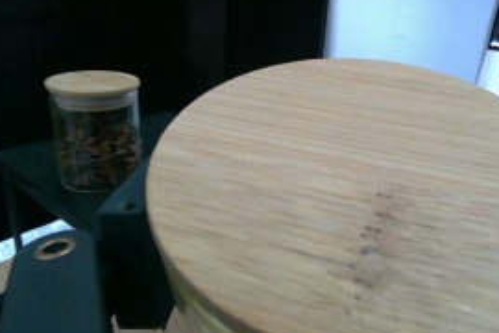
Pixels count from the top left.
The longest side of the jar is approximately 9.7 cm.
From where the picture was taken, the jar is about 29.8 cm away.
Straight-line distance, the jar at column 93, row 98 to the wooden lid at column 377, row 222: 29.1 cm.
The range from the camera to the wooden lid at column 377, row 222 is 6.3 cm.
